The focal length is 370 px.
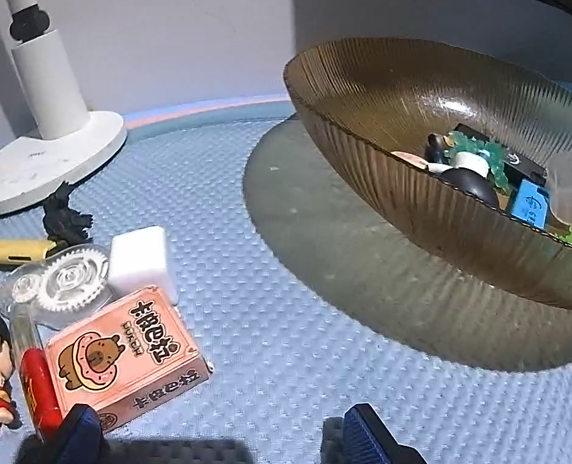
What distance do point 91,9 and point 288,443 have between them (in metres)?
0.382

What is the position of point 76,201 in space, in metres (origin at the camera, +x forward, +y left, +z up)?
(0.227, 0.140, 0.026)

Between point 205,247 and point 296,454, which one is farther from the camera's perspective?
point 205,247

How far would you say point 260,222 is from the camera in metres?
0.201

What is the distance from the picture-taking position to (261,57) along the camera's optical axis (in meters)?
0.348

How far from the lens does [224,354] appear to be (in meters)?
0.139

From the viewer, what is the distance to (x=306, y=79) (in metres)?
0.215

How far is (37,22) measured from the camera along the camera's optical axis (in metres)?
0.225

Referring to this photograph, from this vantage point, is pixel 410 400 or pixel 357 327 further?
pixel 357 327

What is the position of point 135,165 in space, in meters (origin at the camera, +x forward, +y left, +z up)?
(0.254, 0.106, 0.052)

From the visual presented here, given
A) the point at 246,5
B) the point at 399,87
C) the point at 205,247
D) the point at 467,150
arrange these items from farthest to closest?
1. the point at 246,5
2. the point at 399,87
3. the point at 467,150
4. the point at 205,247

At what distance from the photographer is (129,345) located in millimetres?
119

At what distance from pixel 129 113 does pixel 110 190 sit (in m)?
0.165

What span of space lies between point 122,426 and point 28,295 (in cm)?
8.5

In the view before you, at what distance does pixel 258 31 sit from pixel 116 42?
13.7 cm

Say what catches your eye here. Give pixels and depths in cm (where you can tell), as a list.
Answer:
- yellow tube [8, 252]: 17.2 cm
- amber ribbed glass bowl [336, 62]
- red tube [42, 390]: 10.4 cm
- pink carton [130, 353]: 11.6 cm
- white cube [142, 256]: 14.7 cm

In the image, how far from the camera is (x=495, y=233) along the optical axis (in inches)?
4.00

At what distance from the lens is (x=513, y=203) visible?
0.204m
